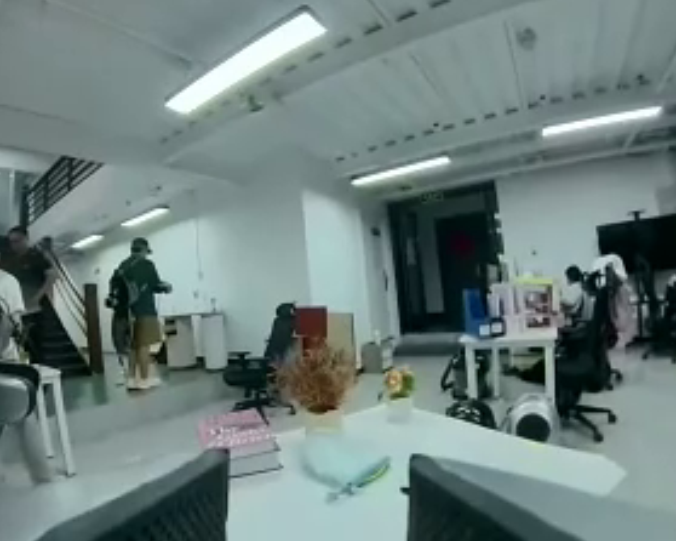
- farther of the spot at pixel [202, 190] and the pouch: The spot at pixel [202, 190].
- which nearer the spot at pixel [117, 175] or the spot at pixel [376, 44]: The spot at pixel [376, 44].
